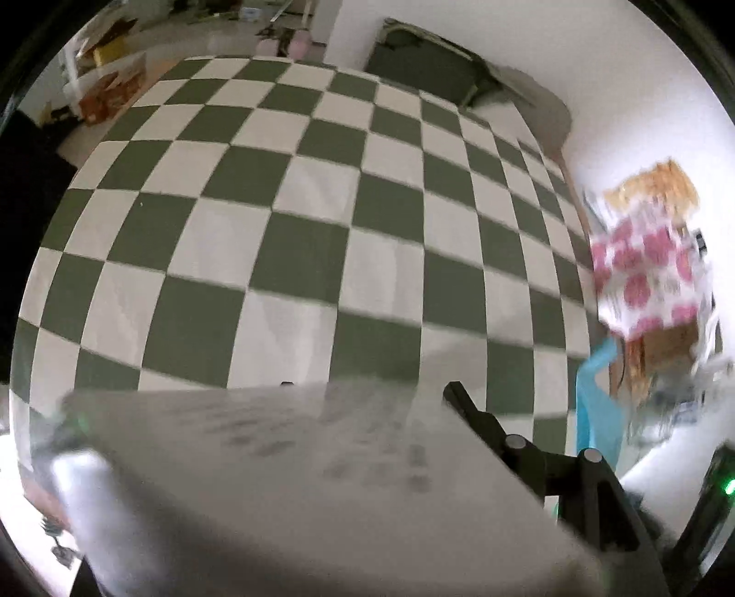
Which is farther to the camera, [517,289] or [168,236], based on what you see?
[517,289]

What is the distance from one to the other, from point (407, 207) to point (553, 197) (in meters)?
0.384

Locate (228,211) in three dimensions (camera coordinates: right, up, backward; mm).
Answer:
(-135, 95, -231)

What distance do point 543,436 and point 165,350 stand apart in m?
0.412

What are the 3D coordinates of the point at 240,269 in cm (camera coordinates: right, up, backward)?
(-11.1, 3.6, -22.1)

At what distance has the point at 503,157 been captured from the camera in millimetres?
424

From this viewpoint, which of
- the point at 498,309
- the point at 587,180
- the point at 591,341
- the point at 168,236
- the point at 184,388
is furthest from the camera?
the point at 587,180

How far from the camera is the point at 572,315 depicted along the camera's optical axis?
35.9 cm

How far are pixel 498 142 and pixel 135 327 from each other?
62.5 cm

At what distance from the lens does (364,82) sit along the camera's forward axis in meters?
0.366

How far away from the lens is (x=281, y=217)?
247 millimetres

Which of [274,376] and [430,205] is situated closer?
[274,376]

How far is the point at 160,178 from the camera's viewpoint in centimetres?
21.4

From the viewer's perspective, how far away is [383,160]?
12.27 inches

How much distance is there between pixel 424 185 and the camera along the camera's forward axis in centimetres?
32.1

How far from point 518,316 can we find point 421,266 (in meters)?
0.144

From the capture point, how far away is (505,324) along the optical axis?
0.299 meters

